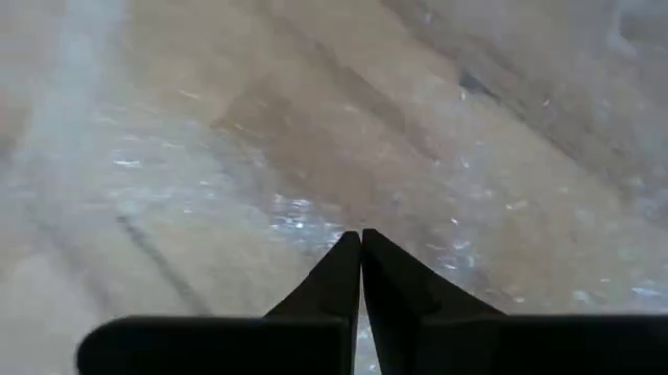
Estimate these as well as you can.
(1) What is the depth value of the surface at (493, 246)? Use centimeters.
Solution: 13 cm
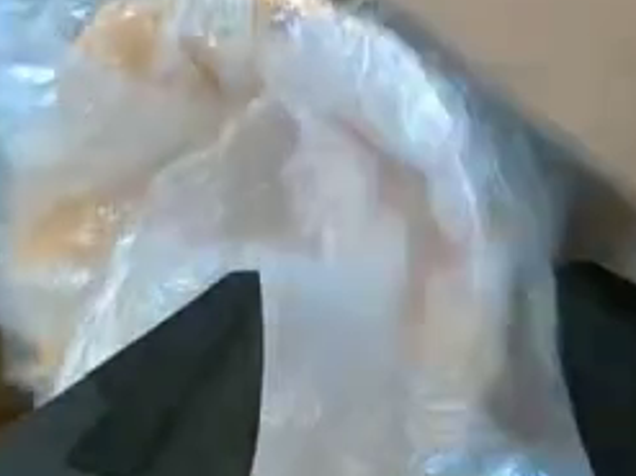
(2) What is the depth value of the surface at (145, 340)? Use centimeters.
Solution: 8 cm
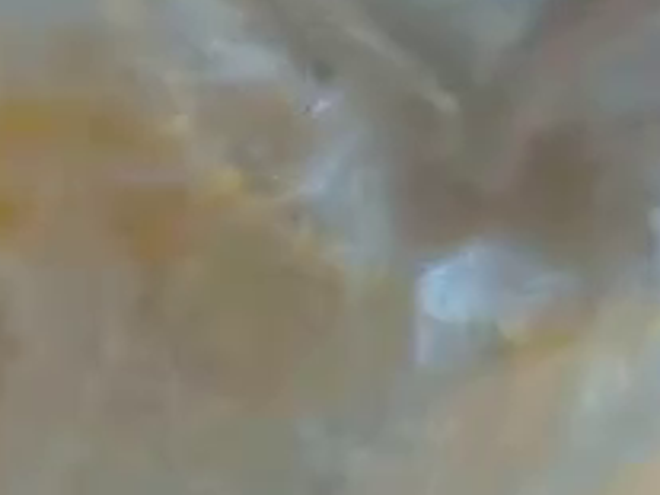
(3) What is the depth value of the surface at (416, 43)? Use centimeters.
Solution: 22 cm
